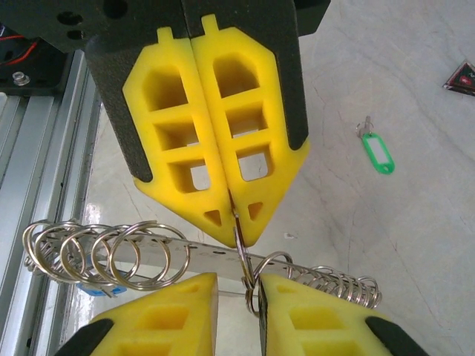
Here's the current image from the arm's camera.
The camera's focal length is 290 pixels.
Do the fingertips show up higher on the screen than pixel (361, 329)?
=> yes
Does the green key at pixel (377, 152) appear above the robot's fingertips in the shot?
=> yes
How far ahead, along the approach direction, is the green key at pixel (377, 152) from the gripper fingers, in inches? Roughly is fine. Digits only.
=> 8
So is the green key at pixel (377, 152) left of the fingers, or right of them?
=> right
